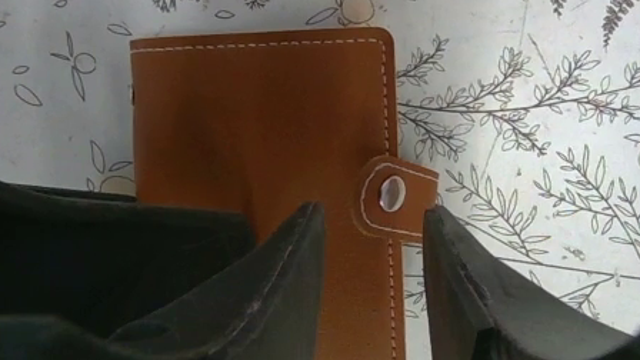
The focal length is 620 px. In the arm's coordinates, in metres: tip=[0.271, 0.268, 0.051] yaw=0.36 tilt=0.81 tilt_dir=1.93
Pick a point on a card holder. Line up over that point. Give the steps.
Card holder: at (266, 133)
Where the gripper would land: (373, 206)
Offset right in the picture ≈ -0.029 m
Offset up in the picture ≈ 0.019 m
Picture right, in the arm's axes = (cos(yaw), sin(yaw)) = (cos(0.36), sin(0.36)) = (0.936, 0.352)
Picture up, in the arm's axes = (-sin(yaw), cos(yaw)) = (-0.352, 0.936)
Move = offset right × picture right + offset up × picture up = -0.029 × (0.936, 0.352) + 0.019 × (-0.352, 0.936) = (-0.034, 0.008) m
Goal = tip + move = (0.271, 0.268) + (-0.034, 0.008) = (0.237, 0.276) m
Distance to move = √((-0.034)² + 0.008²) = 0.035 m
Already lined up (within 0.02 m)? 0.035 ≥ 0.02, so no
